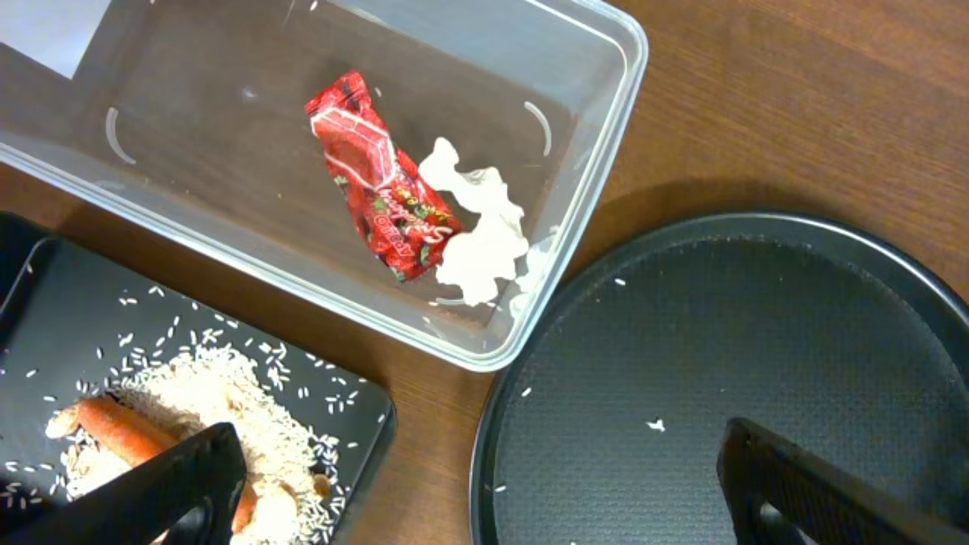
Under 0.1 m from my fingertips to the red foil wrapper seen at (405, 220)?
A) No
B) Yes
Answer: A)
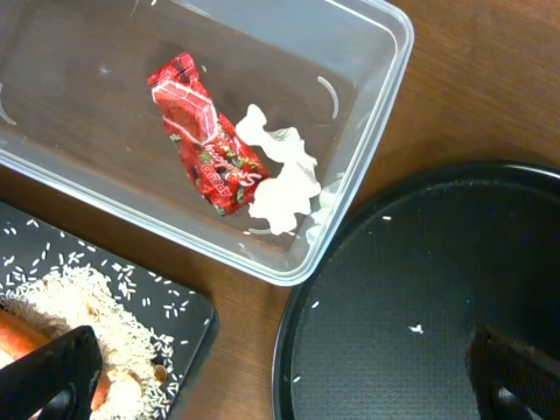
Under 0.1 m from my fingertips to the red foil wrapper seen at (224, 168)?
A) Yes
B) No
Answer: B)
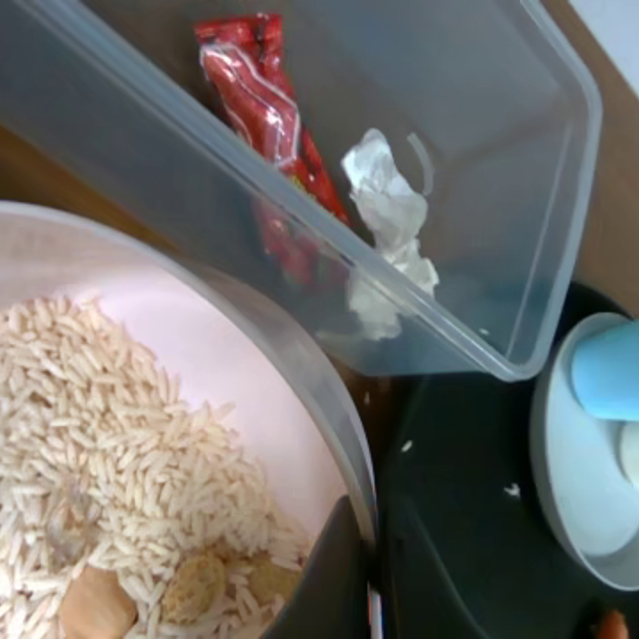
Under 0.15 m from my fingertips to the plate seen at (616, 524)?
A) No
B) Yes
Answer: A)
